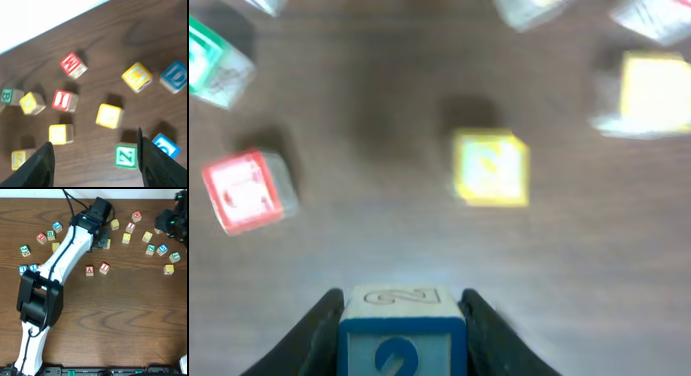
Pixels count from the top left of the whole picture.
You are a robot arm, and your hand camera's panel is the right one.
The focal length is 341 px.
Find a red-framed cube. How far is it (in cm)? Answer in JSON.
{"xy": [247, 192], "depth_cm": 15.9}
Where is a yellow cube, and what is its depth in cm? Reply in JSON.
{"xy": [491, 166], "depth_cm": 15.9}
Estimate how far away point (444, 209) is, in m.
0.191
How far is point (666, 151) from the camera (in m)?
0.190
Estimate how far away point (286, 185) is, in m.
0.180
